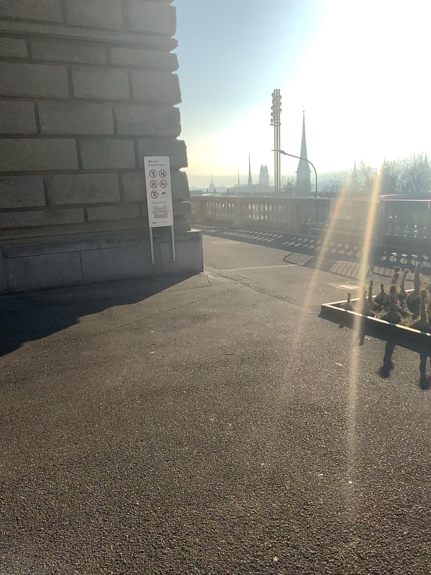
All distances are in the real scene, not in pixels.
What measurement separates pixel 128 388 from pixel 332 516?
74.6 inches

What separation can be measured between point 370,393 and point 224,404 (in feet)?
3.49

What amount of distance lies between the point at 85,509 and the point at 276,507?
91 centimetres

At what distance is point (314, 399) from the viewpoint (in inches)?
133

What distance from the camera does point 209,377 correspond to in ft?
12.5

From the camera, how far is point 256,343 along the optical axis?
4.56 metres

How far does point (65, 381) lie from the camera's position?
3.77 metres

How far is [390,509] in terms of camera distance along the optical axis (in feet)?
7.27

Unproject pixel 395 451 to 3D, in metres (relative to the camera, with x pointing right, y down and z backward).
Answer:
(1.02, 0.96, -2.69)

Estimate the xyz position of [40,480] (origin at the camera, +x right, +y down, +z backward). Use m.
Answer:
(-0.92, 1.06, -2.53)

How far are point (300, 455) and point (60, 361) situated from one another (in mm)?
2411

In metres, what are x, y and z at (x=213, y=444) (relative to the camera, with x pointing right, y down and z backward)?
(-0.01, 0.97, -2.82)

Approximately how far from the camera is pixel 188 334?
15.8ft

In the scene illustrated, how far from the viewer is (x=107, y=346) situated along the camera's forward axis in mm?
4566

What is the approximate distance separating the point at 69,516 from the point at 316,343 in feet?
9.31

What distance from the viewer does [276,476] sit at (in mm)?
2492

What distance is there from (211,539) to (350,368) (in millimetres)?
1570

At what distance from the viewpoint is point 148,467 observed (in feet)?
8.54
